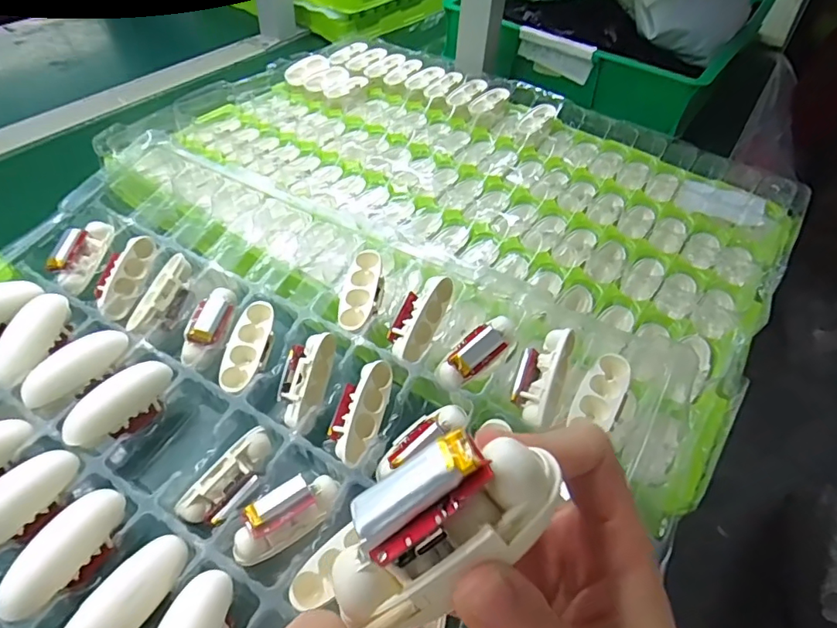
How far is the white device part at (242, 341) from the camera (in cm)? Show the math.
Endpoints: (267, 301), (229, 393)
True span ≈ 6.6 cm
Apparent span = √((267 − 229)² + (393 − 301)²) = 100 px
Focal length ≈ 510 px
Distance = focal length × true span ÷ apparent span = 510 × 6.6 ÷ 100 = 33.7 cm
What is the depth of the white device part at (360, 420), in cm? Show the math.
Endpoints: (383, 360), (342, 462)
True span ≈ 6.7 cm
Apparent span = √((383 − 342)² + (462 − 360)²) = 110 px
Distance = focal length × true span ÷ apparent span = 510 × 6.7 ÷ 110 = 31.1 cm
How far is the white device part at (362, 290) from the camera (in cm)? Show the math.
Endpoints: (374, 250), (348, 331)
True span ≈ 5.9 cm
Apparent span = √((374 − 348)² + (331 − 250)²) = 85 px
Distance = focal length × true span ÷ apparent span = 510 × 5.9 ÷ 85 = 35.4 cm
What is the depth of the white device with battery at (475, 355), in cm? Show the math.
Endpoints: (440, 382), (513, 325)
True span ≈ 5.8 cm
Apparent span = √((513 − 440)² + (382 − 325)²) = 93 px
Distance = focal length × true span ÷ apparent span = 510 × 5.8 ÷ 93 = 31.8 cm
